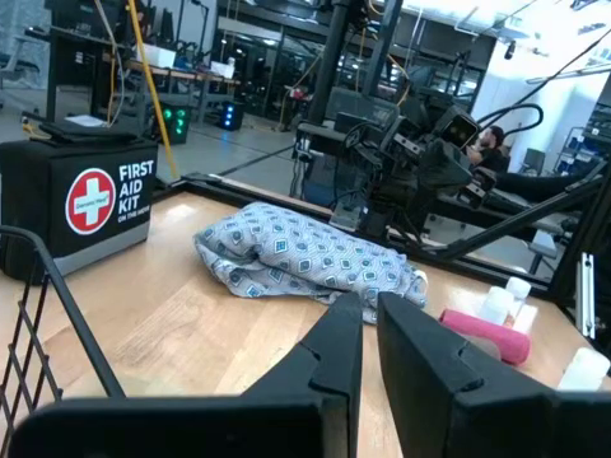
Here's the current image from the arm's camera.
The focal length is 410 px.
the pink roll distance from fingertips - 44.1 centimeters
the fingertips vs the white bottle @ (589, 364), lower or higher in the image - higher
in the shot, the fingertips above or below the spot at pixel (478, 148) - below
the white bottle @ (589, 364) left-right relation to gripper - right
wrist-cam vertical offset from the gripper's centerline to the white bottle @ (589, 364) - 22.3 centimeters down
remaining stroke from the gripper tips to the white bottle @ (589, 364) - 26.3 centimeters
